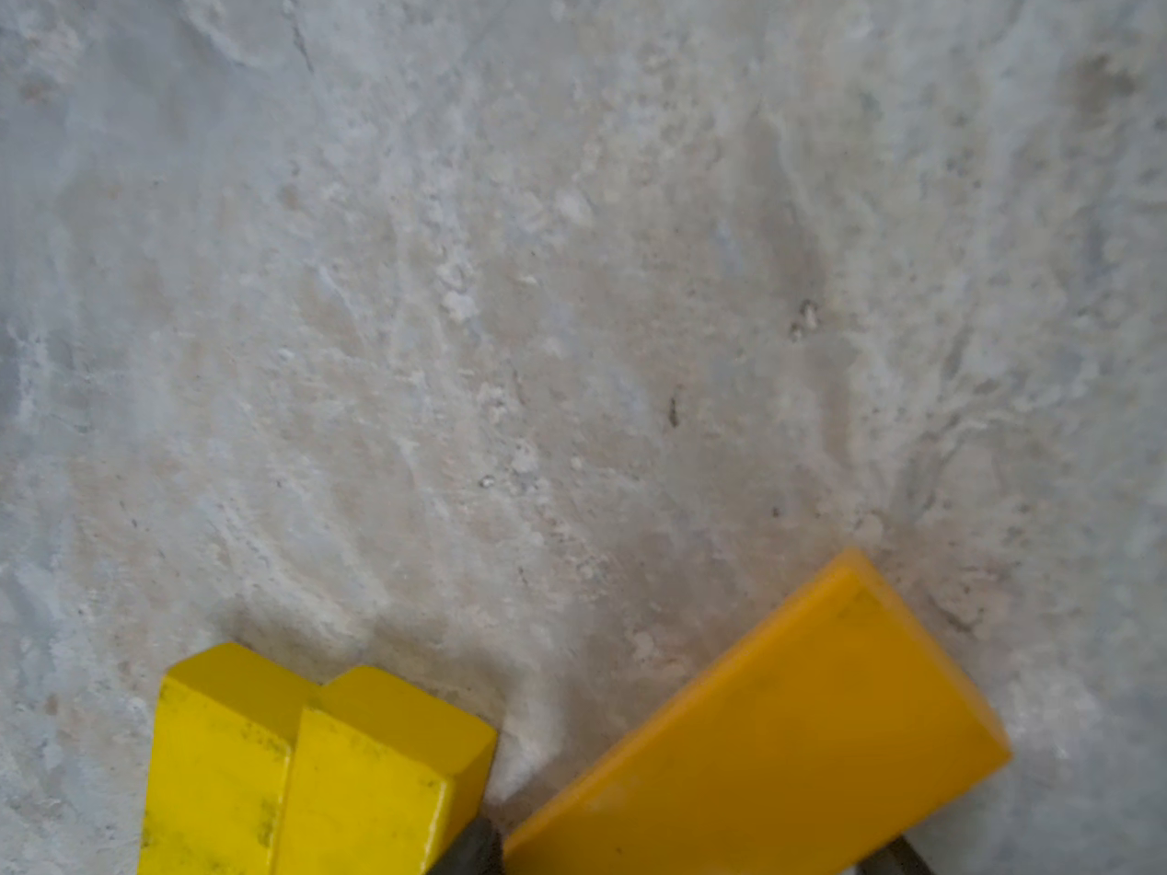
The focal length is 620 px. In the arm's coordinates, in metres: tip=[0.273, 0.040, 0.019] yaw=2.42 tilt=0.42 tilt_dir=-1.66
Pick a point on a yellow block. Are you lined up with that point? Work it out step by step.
Yellow block: at (227, 700)
Going straight down, the gripper lands at: (673, 844)
Gap right in the image: about -0.083 m
Gap up in the image: about 0.012 m
Image right, in the arm's axes = (cos(yaw), sin(yaw)) = (cos(2.42), sin(2.42)) = (-0.751, 0.661)
Image up, in the arm's axes = (-sin(yaw), cos(yaw)) = (-0.661, -0.751)
Move = gap right * image right + gap up * image up = -0.083 * (-0.751, 0.661) + 0.012 * (-0.661, -0.751) = (0.054, -0.064) m
Target = tip + move = (0.273, 0.040) + (0.054, -0.064) = (0.327, -0.024) m
Length of the move = sqrt(0.054^2 + (-0.064)^2) = 0.084 m
Lined up (within 0.02 m)? 0.084 >= 0.02, so no
